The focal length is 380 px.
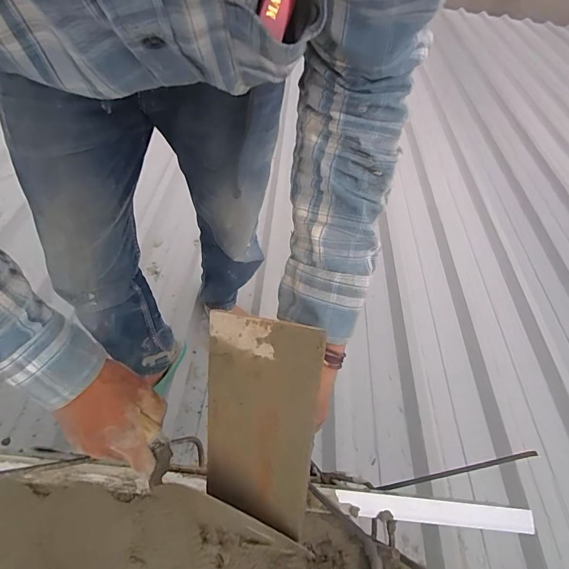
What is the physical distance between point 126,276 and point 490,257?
4.279 feet

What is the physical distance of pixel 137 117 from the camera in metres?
0.48

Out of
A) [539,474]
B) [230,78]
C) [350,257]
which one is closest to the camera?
[230,78]

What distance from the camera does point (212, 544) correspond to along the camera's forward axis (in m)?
0.42

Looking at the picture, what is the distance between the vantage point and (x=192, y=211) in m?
1.32

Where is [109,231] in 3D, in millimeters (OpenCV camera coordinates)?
(-239, -72, 512)

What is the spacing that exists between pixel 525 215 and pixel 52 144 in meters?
1.75

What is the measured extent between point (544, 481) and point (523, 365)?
1.054 feet

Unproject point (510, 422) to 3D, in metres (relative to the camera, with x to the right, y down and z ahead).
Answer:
(0.594, 0.364, 0.987)

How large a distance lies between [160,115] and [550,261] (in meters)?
1.49

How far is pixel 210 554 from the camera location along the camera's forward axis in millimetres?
414

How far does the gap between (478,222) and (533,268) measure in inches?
10.75

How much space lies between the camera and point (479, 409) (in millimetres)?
1015

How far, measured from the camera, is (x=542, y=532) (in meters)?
0.86

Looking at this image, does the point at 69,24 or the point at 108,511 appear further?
the point at 108,511

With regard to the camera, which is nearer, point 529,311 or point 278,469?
point 278,469

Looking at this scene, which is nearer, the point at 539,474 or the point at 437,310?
the point at 539,474

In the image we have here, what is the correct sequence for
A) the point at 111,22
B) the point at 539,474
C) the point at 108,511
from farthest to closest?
the point at 539,474
the point at 108,511
the point at 111,22

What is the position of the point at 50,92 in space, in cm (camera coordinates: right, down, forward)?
(-24.8, -20.4, 39.7)

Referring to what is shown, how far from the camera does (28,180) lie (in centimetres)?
46.2

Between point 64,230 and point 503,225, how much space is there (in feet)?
5.14

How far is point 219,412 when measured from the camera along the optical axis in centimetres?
32.1

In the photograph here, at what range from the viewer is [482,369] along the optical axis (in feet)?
3.57
